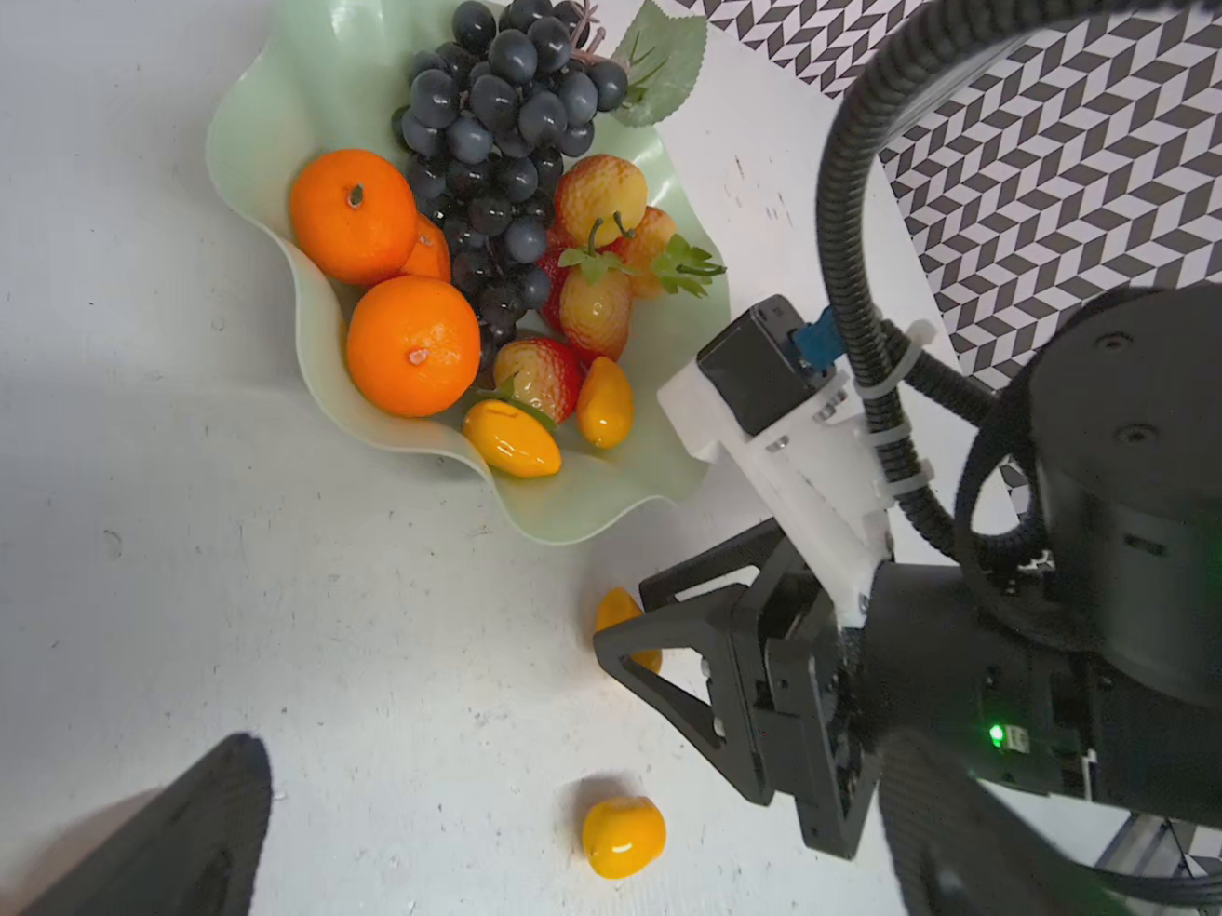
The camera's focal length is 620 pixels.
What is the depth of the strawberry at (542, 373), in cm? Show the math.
True span ≈ 3.8 cm
Opposite edges: (500, 350), (578, 393)
Apparent span = sqrt((578 - 500)^2 + (393 - 350)^2) = 89 px
Depth = focal length * true span / apparent span = 620 * 3.8 / 89 = 26.5 cm
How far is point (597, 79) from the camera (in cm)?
24.8
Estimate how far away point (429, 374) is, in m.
0.198
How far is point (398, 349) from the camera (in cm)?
19.5
